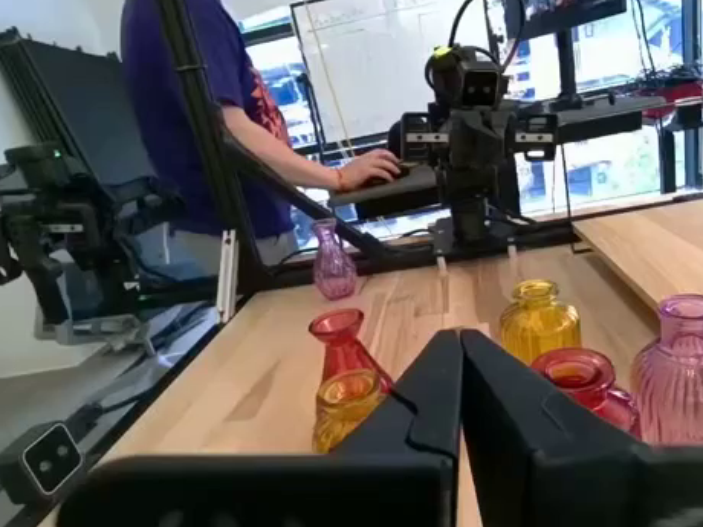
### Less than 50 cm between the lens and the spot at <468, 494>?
yes

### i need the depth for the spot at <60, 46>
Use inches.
~105.6 in

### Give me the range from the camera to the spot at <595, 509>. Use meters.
~0.042 m

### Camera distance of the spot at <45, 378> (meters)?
~2.566 m

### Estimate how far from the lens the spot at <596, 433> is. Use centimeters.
~5.8 cm

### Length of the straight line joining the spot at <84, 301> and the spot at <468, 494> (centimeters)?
~87.2 cm

